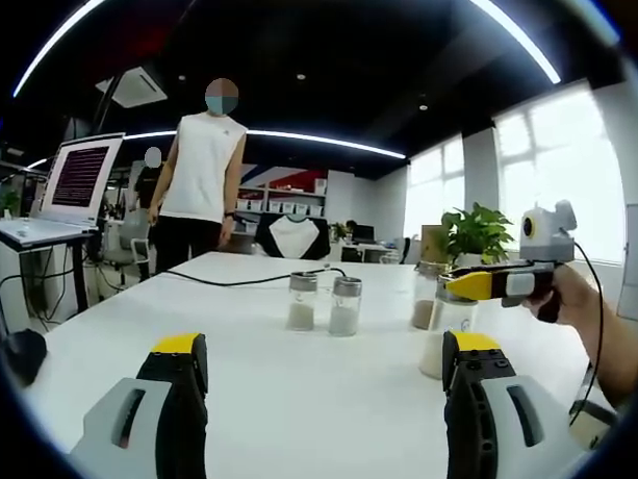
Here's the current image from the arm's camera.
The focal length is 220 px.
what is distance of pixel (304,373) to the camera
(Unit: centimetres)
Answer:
The camera is 21.4 cm from pixel (304,373).
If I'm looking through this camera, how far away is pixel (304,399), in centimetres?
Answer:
It's 16.9 cm away.
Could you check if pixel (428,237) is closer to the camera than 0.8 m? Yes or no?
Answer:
No
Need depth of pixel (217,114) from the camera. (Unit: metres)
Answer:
Around 1.037 m.
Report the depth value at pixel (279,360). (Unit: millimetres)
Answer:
Its depth is about 235 mm.
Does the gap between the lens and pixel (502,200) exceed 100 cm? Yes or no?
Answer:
Yes
